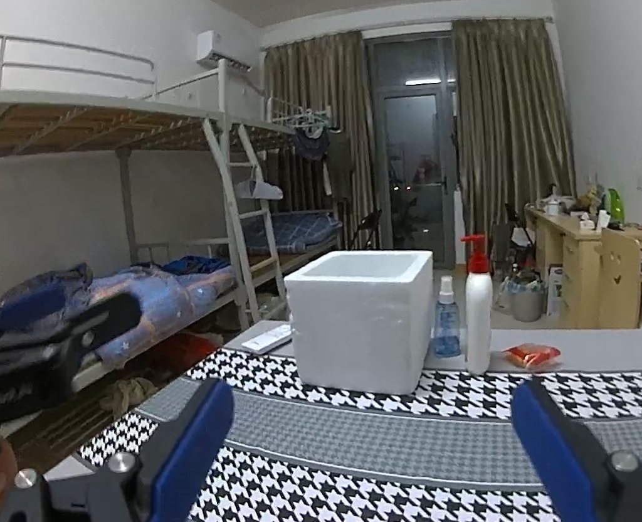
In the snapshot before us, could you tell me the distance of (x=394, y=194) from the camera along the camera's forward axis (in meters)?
4.162

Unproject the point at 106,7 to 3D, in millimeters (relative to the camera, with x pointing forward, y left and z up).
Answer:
(2130, 1720, 1924)

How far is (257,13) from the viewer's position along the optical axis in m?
3.758

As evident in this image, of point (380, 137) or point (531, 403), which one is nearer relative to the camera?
point (531, 403)

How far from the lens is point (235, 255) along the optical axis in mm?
2269

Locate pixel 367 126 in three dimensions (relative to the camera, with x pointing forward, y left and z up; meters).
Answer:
(3.916, -0.463, 1.438)

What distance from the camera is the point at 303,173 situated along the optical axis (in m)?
4.265

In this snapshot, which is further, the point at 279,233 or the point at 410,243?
the point at 410,243

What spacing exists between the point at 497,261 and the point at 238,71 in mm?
3413

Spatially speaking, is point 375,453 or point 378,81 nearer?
point 375,453

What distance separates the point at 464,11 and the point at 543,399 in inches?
175.23

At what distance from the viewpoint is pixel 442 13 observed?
3397mm

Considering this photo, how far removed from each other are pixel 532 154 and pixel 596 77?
1.223 metres

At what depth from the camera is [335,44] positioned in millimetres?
3843

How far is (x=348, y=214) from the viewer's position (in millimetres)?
4144

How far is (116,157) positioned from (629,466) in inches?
119.16

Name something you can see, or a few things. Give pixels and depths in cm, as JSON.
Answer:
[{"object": "small orange-red soft packet", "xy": [530, 354], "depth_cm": 49.2}, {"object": "white pump bottle", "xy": [477, 307], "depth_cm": 48.4}, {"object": "small blue spray bottle", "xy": [446, 320], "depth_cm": 56.8}, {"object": "white foam box", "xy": [362, 322], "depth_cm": 47.7}, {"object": "houndstooth cloth", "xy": [402, 489], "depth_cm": 31.3}]

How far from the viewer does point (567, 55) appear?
282.0 centimetres
